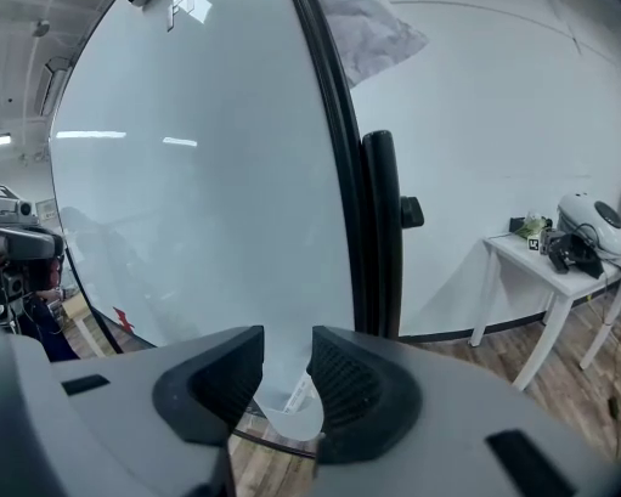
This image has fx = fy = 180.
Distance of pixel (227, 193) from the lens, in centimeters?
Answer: approx. 16 centimeters
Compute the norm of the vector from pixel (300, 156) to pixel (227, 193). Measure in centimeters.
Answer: approx. 8 centimeters
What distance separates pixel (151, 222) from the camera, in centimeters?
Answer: approx. 20 centimeters
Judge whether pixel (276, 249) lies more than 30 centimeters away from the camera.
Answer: no
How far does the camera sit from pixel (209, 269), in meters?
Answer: approx. 0.20 meters
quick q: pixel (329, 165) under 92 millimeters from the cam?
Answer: no
